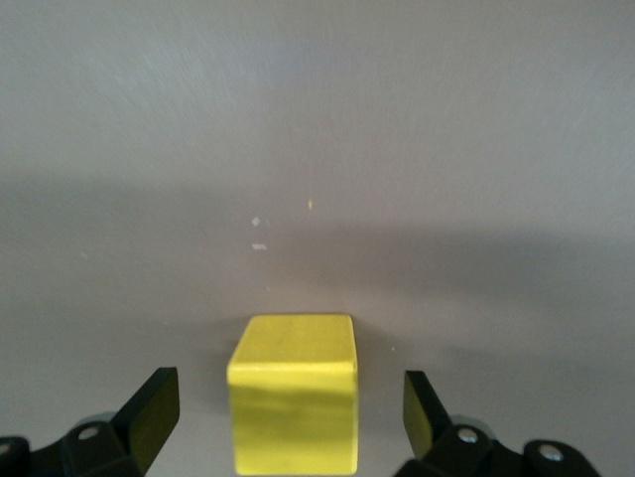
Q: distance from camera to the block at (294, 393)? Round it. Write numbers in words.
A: Fourteen centimetres
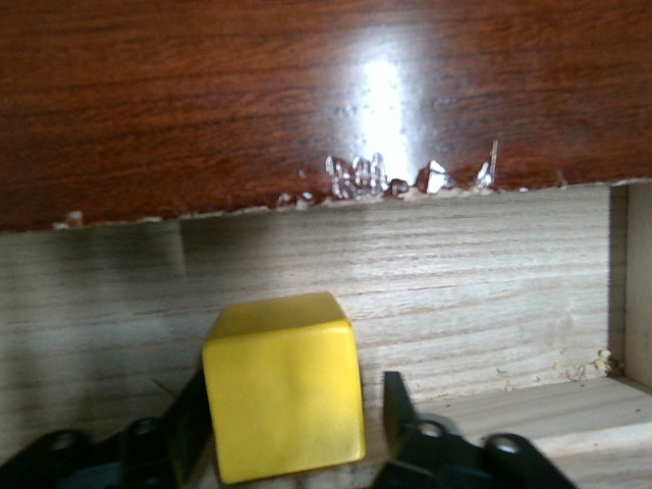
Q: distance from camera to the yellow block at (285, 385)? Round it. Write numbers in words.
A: Thirteen centimetres
